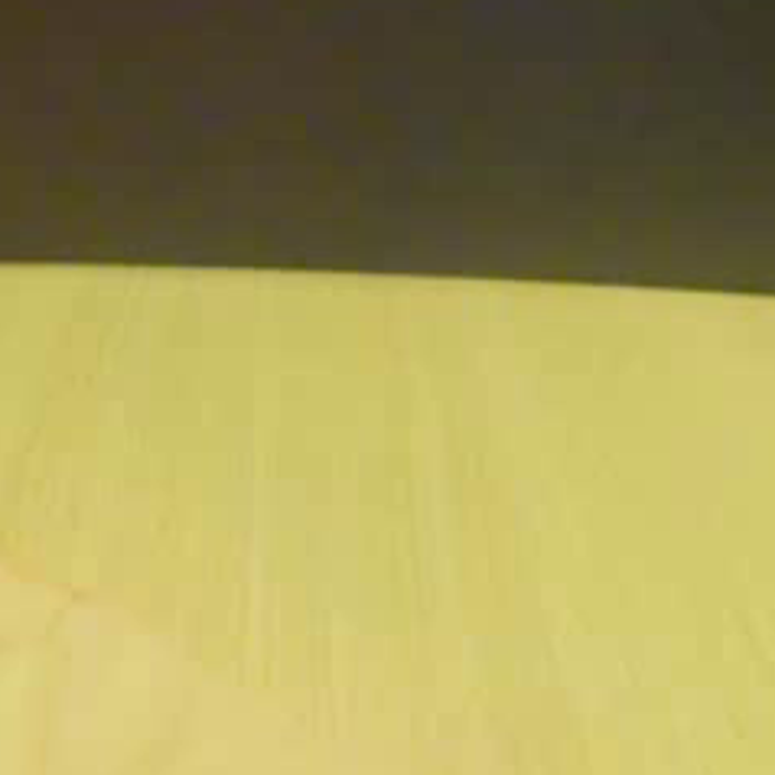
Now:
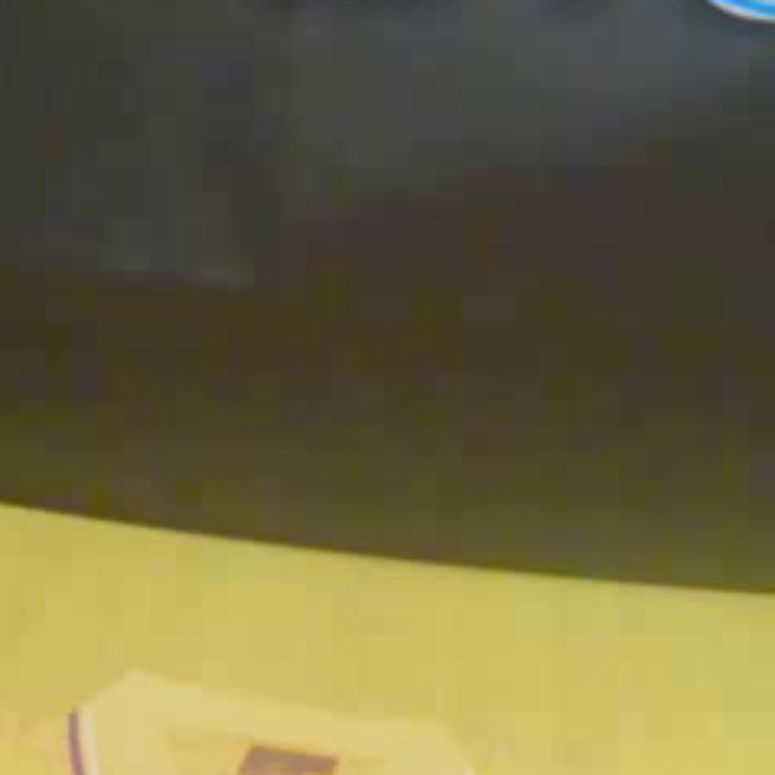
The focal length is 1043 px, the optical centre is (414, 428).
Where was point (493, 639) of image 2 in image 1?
out of view
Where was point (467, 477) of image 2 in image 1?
out of view
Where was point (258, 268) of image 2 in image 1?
out of view
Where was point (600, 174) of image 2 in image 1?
out of view
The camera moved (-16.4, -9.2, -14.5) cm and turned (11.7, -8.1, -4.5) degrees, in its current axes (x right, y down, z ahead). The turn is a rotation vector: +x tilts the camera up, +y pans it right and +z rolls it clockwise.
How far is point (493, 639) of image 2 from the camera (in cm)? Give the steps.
In image 1: out of view, so can't triangulate
Depth by eye ≈ 51.8 cm
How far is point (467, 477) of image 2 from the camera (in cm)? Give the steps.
In image 1: out of view, so can't triangulate
Depth by eye ≈ 56.3 cm
